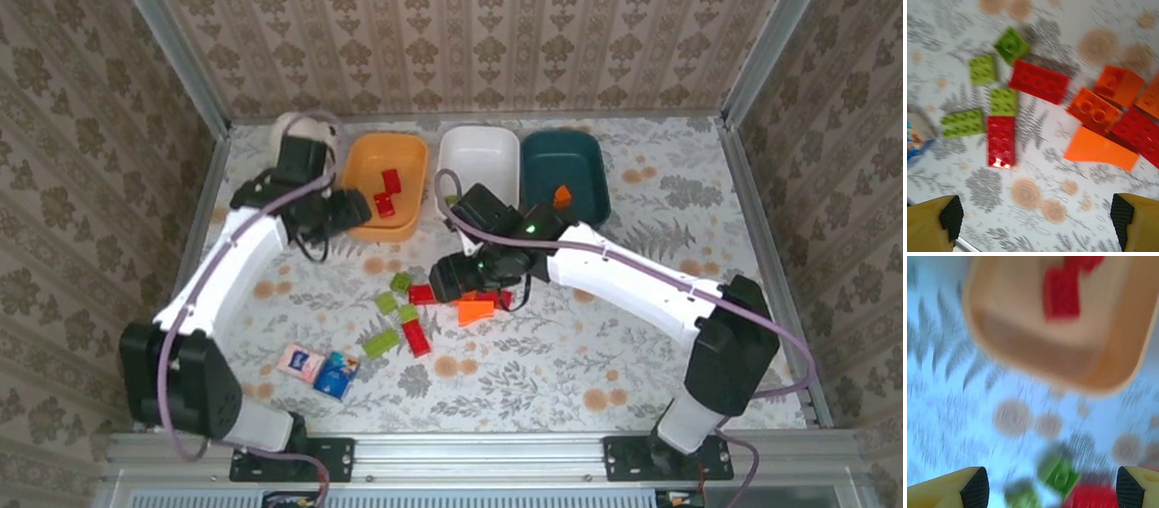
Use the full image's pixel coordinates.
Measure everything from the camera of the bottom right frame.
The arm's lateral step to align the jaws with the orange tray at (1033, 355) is 2 cm left.
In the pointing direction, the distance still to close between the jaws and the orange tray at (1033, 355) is 18 cm.
